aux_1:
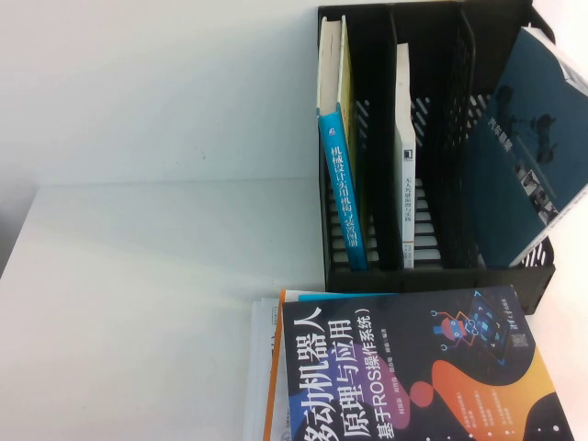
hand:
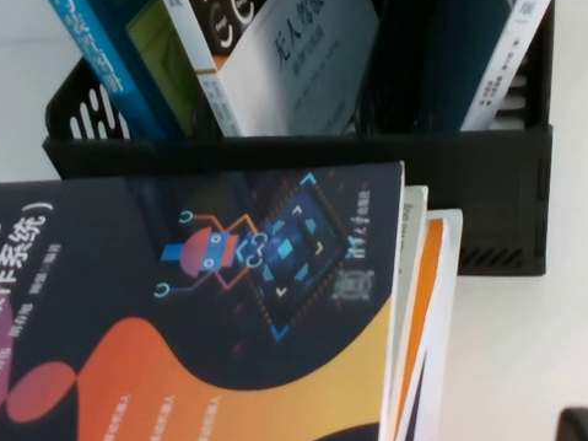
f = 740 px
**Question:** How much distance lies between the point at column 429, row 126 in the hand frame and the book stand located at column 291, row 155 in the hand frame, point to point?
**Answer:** Somewhere around 11.2 cm.

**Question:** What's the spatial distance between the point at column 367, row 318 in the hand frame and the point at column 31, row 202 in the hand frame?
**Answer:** approx 17.3 cm

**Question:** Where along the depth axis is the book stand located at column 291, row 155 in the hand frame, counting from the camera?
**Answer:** 35.0 cm, roughly.

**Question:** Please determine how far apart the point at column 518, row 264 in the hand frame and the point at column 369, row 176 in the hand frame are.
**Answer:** About 11.3 cm apart.

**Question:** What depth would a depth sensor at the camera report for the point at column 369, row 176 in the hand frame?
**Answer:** The camera is 30.5 cm from the point at column 369, row 176 in the hand frame.

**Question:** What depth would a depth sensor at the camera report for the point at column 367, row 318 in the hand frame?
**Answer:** Depth: 25.5 cm.

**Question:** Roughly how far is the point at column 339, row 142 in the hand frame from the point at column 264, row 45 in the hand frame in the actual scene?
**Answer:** Looks like 9.3 cm.

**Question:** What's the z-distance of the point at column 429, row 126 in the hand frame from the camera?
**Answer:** Its depth is about 42.7 cm.

